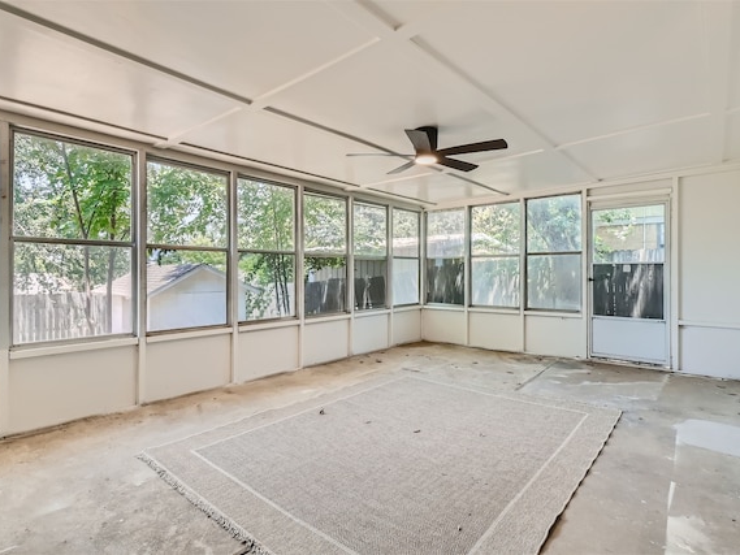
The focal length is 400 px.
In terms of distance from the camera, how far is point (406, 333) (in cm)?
754

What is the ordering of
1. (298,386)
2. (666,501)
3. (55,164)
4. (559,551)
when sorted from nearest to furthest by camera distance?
1. (559,551)
2. (666,501)
3. (55,164)
4. (298,386)

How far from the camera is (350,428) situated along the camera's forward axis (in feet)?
11.5

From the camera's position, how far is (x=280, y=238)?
17.8 ft

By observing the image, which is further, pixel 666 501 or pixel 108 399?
pixel 108 399

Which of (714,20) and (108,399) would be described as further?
(108,399)

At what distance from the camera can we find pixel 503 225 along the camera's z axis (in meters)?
6.87

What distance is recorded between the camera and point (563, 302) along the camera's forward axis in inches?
246

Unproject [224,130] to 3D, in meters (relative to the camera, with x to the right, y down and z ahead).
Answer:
(-1.33, -1.34, 3.67)

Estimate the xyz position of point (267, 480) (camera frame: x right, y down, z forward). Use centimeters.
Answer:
(-67, 134, 264)

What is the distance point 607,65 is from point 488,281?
485 centimetres

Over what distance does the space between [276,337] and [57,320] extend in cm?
234

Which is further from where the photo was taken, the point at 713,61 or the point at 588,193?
the point at 588,193

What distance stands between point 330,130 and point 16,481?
3472mm

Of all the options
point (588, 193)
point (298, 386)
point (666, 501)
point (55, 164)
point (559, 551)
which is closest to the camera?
point (559, 551)

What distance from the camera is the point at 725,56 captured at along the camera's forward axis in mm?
2360

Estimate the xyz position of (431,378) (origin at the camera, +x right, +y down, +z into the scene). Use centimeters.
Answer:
(78, 129, 506)

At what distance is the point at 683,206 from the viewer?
516 cm

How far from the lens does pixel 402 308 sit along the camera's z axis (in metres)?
7.45

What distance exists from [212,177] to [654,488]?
4956mm

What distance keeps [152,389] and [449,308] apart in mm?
5059

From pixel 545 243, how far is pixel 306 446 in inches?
198

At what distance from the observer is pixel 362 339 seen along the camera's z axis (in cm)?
662
